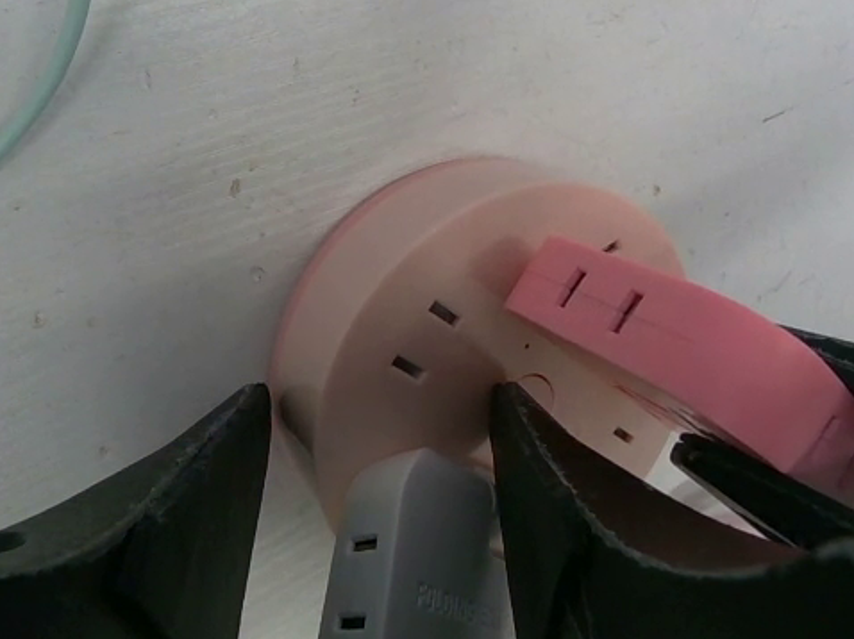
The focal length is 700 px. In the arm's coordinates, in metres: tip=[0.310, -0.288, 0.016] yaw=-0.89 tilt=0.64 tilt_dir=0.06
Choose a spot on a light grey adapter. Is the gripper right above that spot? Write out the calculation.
Light grey adapter: at (417, 582)
Where the gripper would land: (380, 391)
Error right in the picture ≈ -0.009 m (as if seen from straight overhead; perspective puts the point's pixel right of the landing spot)
Error up in the picture ≈ -0.014 m
Picture right, in the arm's axes = (cos(yaw), sin(yaw)) = (cos(-0.89), sin(-0.89)) = (0.629, -0.777)
Picture up, in the arm's axes = (-sin(yaw), cos(yaw)) = (0.777, 0.629)
Move = error right * picture right + error up * picture up = -0.009 * (0.629, -0.777) + (-0.014) * (0.777, 0.629) = (-0.017, -0.002) m
New position = tip + move = (0.310, -0.288) + (-0.017, -0.002) = (0.293, -0.290) m
Length of the move = sqrt((-0.017)^2 + (-0.002)^2) = 0.017 m
Lined up (within 0.02 m)? 0.017 < 0.02, so yes
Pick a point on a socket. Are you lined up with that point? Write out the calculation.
Socket: at (397, 341)
Where the gripper would land: (380, 391)
Error right in the picture ≈ 0.000 m
Error up in the picture ≈ 0.017 m
Picture right, in the arm's axes = (cos(yaw), sin(yaw)) = (cos(-0.89), sin(-0.89)) = (0.629, -0.777)
Picture up, in the arm's axes = (-sin(yaw), cos(yaw)) = (0.777, 0.629)
Move = error right * picture right + error up * picture up = 0.000 * (0.629, -0.777) + 0.017 * (0.777, 0.629) = (0.013, 0.011) m
New position = tip + move = (0.310, -0.288) + (0.013, 0.011) = (0.323, -0.277) m
Length of the move = sqrt(0.013^2 + 0.011^2) = 0.017 m
Lined up (within 0.02 m)? 0.017 < 0.02, so yes
